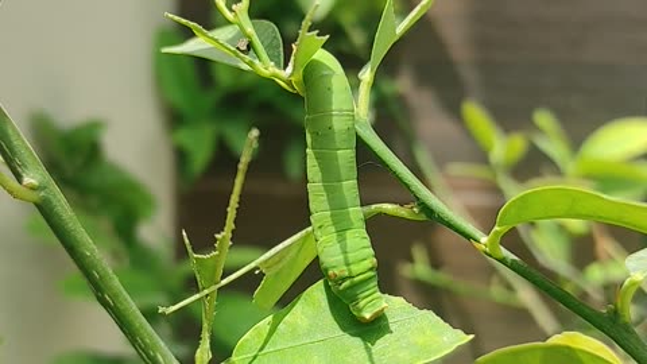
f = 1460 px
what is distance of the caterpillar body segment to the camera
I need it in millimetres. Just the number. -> 223
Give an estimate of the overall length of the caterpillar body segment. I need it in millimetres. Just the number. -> 41
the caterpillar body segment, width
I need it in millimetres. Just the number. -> 7
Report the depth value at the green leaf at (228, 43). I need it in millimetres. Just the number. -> 237
